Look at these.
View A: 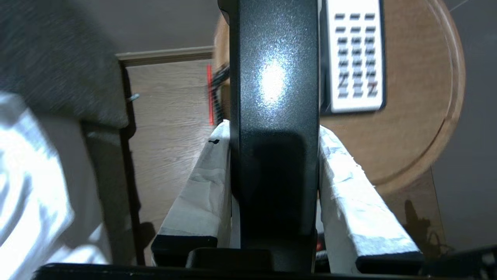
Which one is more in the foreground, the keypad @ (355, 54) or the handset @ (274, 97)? handset
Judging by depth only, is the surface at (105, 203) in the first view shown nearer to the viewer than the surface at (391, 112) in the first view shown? no
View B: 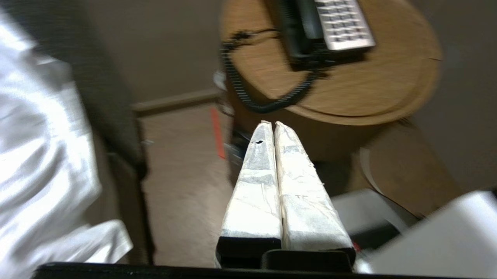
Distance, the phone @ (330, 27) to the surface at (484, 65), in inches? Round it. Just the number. 28
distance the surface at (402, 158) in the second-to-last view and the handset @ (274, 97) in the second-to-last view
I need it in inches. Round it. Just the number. 14
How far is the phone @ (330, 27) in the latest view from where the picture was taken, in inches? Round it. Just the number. 17
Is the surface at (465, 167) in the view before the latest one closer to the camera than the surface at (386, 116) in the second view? no
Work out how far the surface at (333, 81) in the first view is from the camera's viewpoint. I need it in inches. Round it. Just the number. 14
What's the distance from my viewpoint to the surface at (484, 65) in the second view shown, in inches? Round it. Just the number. 31
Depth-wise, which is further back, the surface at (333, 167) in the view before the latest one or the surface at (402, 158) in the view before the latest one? surface at (402, 158) in the view before the latest one
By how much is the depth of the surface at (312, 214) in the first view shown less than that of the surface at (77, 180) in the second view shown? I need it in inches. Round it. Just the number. 10
